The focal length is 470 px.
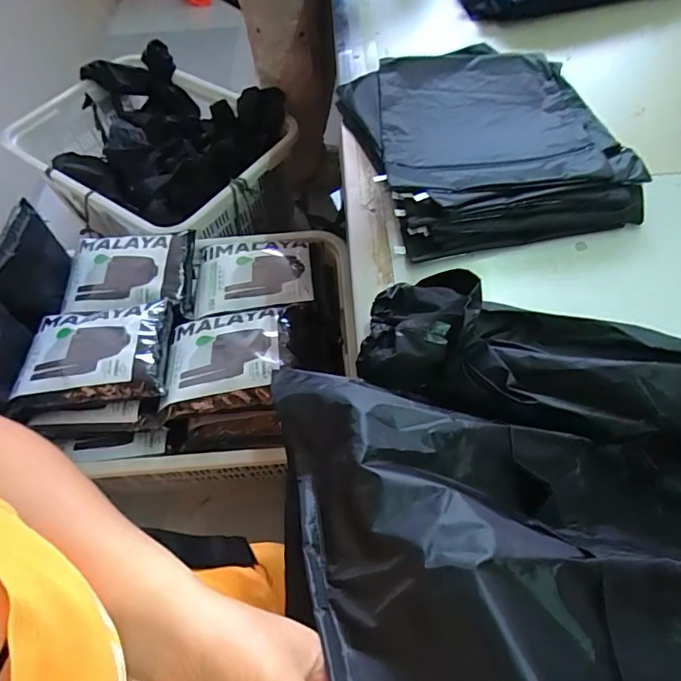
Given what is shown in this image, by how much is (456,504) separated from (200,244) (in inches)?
39.46

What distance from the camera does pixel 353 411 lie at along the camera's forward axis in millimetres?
350

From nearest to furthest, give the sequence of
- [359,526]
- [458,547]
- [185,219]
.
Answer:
[458,547], [359,526], [185,219]

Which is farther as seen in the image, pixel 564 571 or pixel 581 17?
pixel 581 17

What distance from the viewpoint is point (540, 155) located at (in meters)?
0.626

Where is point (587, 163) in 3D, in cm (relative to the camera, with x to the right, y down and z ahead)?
(31.5, -22.5, 59.5)

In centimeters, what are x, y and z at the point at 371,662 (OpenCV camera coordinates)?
(1.8, 18.2, 26.3)

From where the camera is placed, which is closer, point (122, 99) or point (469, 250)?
point (469, 250)

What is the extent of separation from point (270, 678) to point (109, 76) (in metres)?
1.825

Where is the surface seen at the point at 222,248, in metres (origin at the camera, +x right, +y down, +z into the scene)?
(-0.284, -0.222, 1.122)

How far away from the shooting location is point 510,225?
57.7cm

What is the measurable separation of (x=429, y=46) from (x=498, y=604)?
40.03 inches

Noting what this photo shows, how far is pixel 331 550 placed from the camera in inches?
12.39

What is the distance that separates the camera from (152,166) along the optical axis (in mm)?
1466

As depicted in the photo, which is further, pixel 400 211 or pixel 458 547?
pixel 400 211

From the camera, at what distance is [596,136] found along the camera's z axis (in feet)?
2.095

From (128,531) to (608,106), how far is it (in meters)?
0.868

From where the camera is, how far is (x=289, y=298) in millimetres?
1023

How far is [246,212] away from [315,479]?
3.788 ft

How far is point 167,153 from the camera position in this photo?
4.538ft

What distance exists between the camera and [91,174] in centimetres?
156.0

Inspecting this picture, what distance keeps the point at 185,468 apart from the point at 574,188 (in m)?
0.804

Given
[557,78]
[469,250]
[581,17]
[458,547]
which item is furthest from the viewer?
[581,17]
